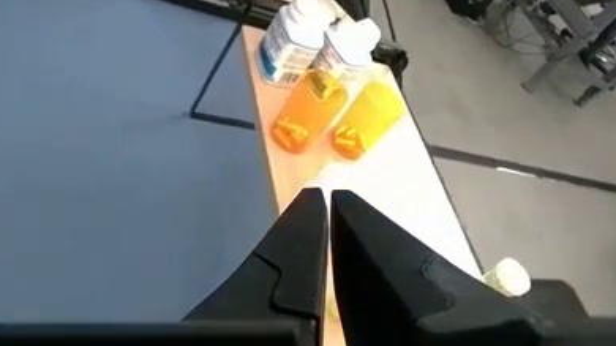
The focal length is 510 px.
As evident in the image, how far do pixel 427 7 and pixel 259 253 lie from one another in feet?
11.961

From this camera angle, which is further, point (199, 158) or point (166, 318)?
point (199, 158)

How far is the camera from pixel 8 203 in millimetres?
440

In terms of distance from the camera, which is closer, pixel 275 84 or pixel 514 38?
pixel 275 84

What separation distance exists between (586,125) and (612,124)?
40.3 centimetres

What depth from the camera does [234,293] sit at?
66mm

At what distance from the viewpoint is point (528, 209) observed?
2.486 metres

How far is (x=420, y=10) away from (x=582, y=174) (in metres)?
1.404

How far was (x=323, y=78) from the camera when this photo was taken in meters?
0.420

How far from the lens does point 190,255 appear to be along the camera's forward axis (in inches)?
19.78

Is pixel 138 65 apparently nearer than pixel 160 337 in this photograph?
No

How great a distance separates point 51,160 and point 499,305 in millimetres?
500

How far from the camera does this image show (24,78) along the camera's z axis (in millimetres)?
521

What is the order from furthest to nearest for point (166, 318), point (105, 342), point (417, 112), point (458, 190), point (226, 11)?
point (417, 112)
point (458, 190)
point (226, 11)
point (166, 318)
point (105, 342)

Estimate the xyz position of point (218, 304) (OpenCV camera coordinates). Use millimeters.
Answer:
(-11, 16, 64)

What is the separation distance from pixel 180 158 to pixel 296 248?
0.508m

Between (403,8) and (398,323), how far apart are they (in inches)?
133.54

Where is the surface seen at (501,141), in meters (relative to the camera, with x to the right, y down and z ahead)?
(1.028, -0.173, 2.773)

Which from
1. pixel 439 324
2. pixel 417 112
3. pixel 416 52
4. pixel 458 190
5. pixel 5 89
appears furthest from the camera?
pixel 416 52

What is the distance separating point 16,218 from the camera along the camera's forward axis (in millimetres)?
435

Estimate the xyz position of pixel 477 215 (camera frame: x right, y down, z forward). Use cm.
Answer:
(72.4, 17.8, 225.3)

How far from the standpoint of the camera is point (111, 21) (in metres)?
0.636

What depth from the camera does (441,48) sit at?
3132mm
